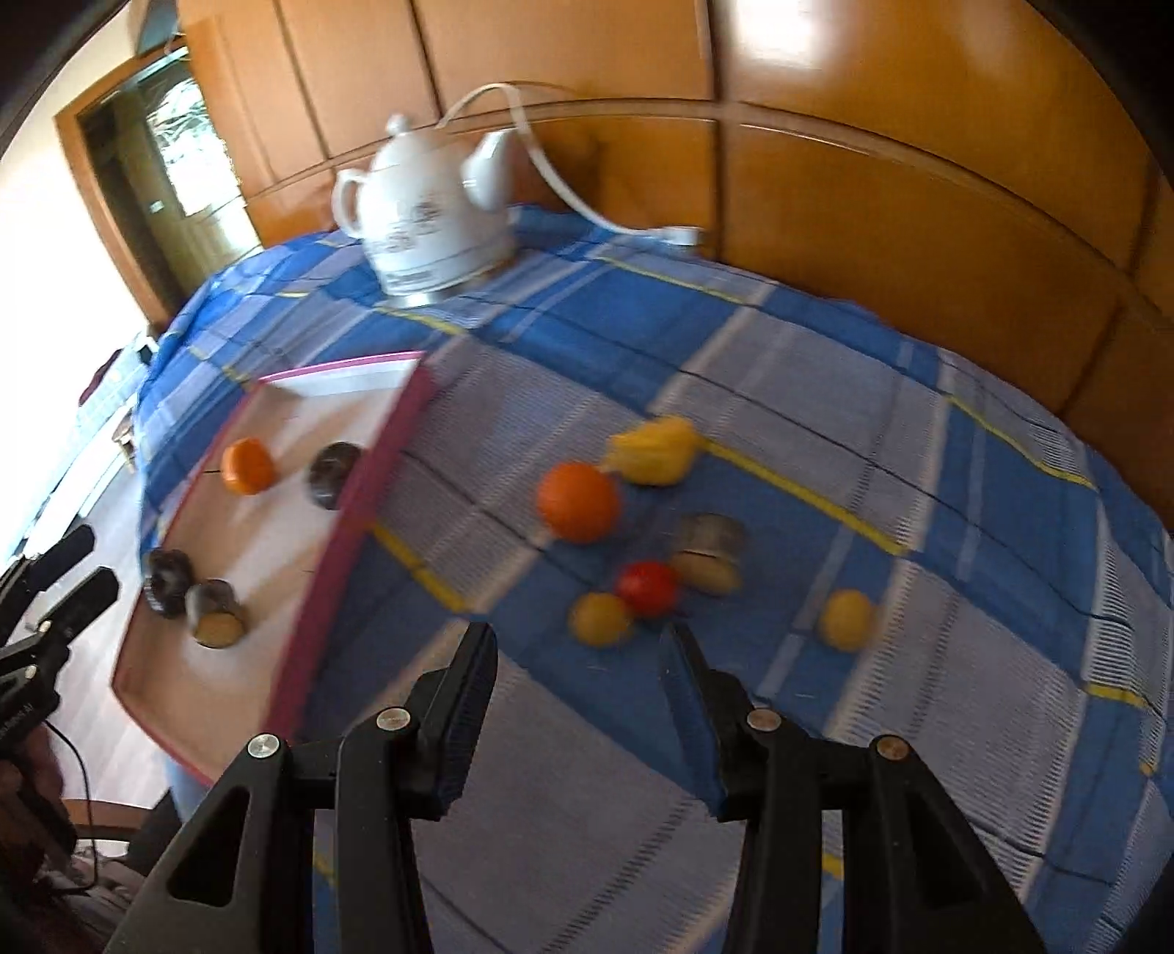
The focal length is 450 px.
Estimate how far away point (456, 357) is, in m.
0.324
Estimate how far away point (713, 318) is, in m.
0.318
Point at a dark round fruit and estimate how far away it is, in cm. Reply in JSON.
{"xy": [328, 475], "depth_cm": 24.0}
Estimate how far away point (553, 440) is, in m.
0.267
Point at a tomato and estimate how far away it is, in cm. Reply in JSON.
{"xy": [646, 584], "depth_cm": 19.1}
